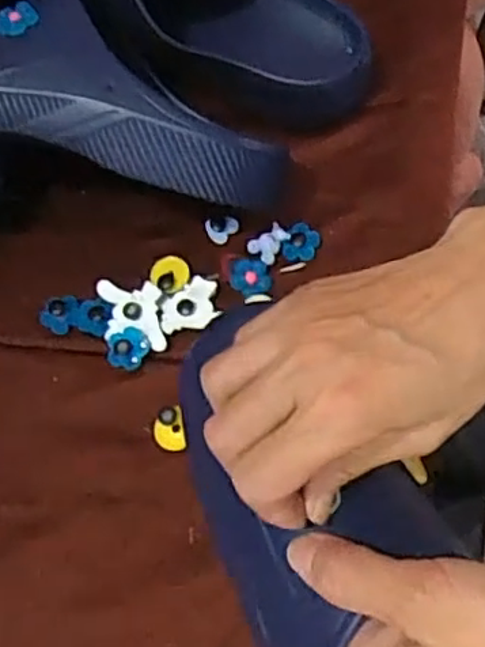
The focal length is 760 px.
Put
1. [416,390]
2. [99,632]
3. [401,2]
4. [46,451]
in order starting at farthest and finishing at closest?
[401,2], [46,451], [99,632], [416,390]

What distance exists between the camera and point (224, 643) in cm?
40.3

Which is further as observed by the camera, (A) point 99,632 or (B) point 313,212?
(B) point 313,212

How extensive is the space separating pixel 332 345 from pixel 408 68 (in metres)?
0.321

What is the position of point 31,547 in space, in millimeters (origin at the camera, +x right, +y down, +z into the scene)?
(-115, 121, 445)

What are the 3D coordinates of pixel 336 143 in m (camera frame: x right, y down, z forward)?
(0.064, -0.123, 0.507)

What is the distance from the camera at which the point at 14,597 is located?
437 millimetres

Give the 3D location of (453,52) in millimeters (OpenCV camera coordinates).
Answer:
(150, -193, 515)

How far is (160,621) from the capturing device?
1.353 ft

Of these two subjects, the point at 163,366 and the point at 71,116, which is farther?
the point at 163,366

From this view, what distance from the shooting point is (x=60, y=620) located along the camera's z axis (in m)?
0.426

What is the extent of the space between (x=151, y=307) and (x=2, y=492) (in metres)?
0.134

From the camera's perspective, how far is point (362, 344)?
0.258 m

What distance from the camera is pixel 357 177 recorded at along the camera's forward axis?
0.496m

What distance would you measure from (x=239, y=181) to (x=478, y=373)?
21.1 centimetres

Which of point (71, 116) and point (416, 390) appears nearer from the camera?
point (416, 390)

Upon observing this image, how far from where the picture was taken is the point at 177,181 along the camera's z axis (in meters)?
0.426

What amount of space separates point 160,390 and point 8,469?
0.322 ft

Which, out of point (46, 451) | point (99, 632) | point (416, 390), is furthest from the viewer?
point (46, 451)

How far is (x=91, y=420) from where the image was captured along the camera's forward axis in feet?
1.520

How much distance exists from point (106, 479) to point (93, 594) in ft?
0.194

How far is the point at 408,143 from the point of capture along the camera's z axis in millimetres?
496

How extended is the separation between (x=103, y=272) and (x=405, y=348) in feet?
0.985
